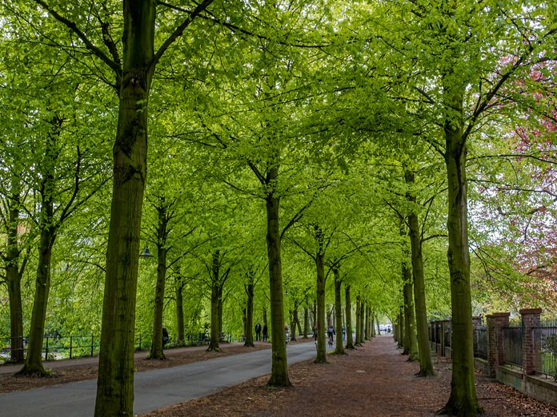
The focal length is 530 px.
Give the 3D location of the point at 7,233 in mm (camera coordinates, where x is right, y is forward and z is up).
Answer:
(-9675, 18871, -907)

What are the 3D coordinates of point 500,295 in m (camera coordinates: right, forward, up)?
(9.28, 22.01, -3.63)

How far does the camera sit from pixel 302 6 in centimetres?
842

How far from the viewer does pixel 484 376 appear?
1738cm

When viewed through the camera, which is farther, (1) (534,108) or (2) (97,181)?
(2) (97,181)

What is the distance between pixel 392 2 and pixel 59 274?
713 inches

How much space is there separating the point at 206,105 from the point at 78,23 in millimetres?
2249

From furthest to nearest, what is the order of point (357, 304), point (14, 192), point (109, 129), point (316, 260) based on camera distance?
point (357, 304) > point (316, 260) > point (14, 192) > point (109, 129)

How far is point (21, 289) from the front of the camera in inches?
885

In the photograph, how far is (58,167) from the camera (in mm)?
14619

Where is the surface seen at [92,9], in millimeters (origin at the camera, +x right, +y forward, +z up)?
(-2579, 7436, 2751)

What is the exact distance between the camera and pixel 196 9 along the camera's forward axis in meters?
6.96

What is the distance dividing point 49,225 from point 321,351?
12.6 metres

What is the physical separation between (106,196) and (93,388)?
19.4ft

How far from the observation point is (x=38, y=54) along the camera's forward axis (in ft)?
26.1

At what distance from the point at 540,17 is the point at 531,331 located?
761cm

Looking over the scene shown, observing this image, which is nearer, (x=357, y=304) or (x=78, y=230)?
(x=78, y=230)

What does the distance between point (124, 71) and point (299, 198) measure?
1009 centimetres

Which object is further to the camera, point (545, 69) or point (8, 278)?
point (8, 278)

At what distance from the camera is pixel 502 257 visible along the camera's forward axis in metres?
17.4

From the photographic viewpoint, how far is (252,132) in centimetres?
1146

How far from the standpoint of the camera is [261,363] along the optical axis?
21564 millimetres

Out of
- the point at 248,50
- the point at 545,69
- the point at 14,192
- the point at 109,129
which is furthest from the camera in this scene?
the point at 14,192
